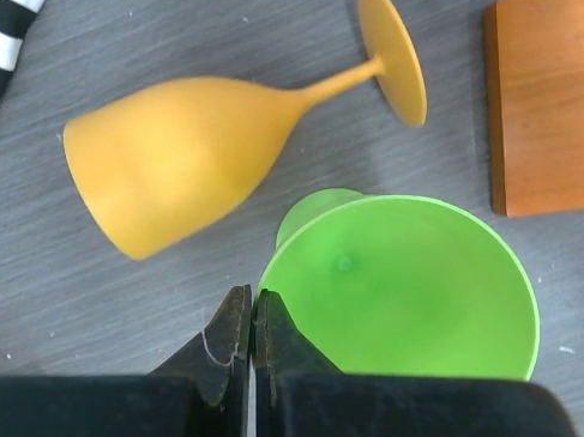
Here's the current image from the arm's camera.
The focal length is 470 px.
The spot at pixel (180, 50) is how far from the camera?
roughly 28.4 cm
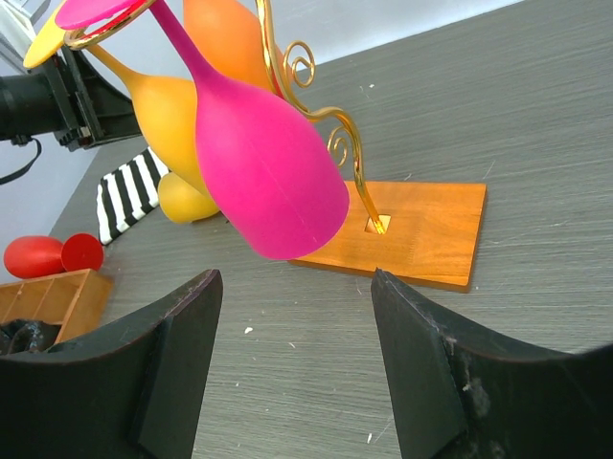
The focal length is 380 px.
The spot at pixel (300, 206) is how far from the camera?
roughly 21.9 cm
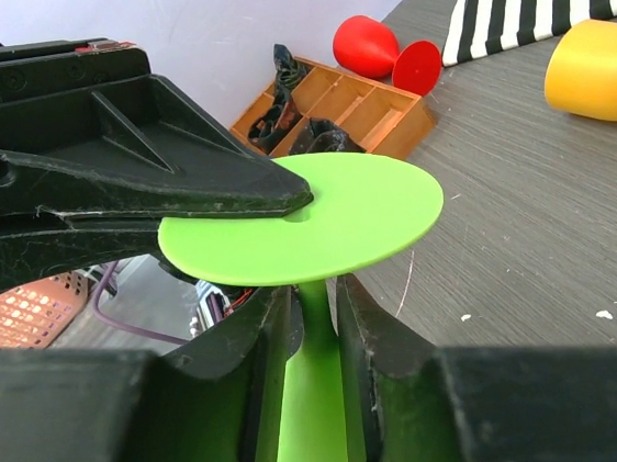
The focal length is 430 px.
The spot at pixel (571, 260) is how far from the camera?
roughly 35.5 cm
